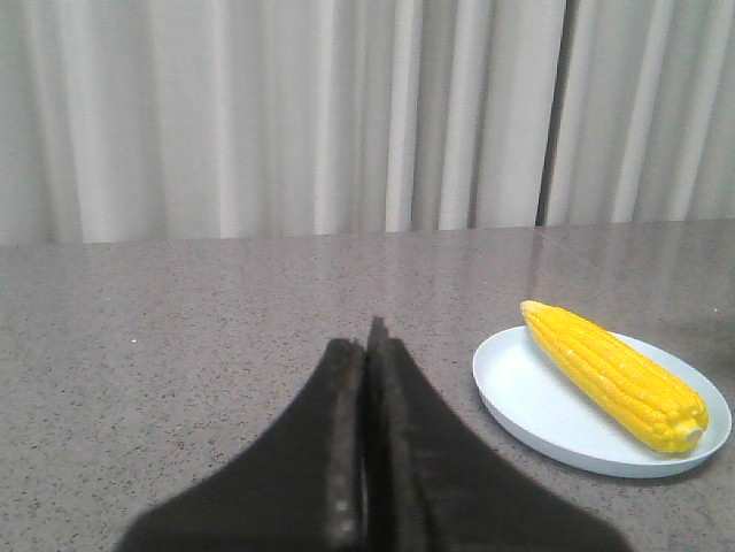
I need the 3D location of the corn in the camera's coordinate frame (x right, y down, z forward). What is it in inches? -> (7.6, 4.1, 15.0)
